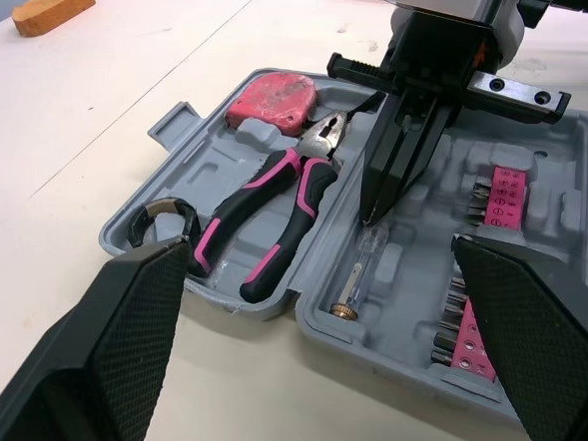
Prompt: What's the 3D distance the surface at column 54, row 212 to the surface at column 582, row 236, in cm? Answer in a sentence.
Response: The surface at column 54, row 212 and the surface at column 582, row 236 sit about 31.2 cm from each other.

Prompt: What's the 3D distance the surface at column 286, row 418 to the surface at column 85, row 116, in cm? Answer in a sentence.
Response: The surface at column 286, row 418 and the surface at column 85, row 116 sit about 31.9 cm from each other.

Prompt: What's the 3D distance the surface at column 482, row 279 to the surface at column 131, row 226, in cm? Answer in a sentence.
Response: The surface at column 482, row 279 and the surface at column 131, row 226 sit about 19.4 cm from each other.

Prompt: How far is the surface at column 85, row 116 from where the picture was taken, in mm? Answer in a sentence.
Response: The camera sees the surface at column 85, row 116 at a depth of 353 mm.

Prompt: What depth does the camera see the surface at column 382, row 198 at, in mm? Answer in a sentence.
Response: From the lens, the surface at column 382, row 198 is about 199 mm away.

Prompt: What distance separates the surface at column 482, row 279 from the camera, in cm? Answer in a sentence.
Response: Measured from the camera, the surface at column 482, row 279 is 9.0 cm away.

